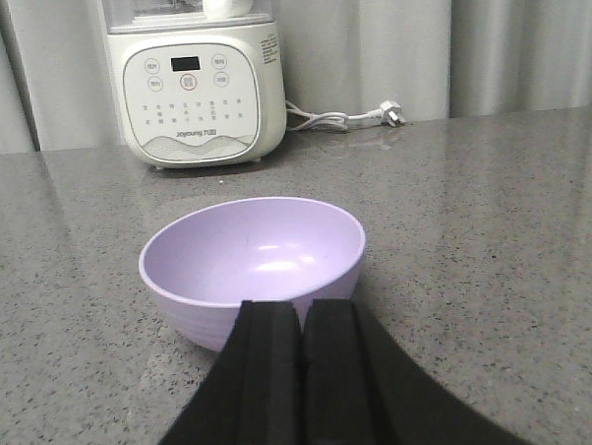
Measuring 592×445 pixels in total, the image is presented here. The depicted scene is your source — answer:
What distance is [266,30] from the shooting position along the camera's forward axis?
557mm

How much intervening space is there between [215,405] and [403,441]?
0.029 meters

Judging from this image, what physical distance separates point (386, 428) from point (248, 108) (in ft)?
1.673

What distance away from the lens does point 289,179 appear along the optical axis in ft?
1.823

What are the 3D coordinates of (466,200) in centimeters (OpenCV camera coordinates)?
(16.3, -2.1, 46.5)

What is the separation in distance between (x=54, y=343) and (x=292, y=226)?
0.170m

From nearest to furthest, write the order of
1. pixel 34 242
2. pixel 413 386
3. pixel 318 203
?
pixel 413 386 < pixel 318 203 < pixel 34 242

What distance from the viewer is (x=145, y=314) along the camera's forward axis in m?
0.336

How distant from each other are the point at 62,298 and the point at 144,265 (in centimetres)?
12.8

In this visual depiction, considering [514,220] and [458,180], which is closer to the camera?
[514,220]

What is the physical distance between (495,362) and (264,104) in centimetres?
39.0

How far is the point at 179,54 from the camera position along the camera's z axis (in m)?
0.524

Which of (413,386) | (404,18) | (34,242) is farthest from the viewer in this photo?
(404,18)

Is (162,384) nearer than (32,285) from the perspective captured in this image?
Yes

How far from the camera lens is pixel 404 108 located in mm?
744

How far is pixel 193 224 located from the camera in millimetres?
333

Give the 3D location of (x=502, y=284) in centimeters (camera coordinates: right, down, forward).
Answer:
(14.0, 4.2, 33.5)

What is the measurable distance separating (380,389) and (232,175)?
516mm

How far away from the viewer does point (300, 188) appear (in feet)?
1.732

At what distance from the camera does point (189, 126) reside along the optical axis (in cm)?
55.4

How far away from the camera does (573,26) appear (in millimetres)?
717

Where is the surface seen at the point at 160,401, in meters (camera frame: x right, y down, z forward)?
(-0.071, 0.094, 0.264)

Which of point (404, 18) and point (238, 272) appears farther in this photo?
point (404, 18)
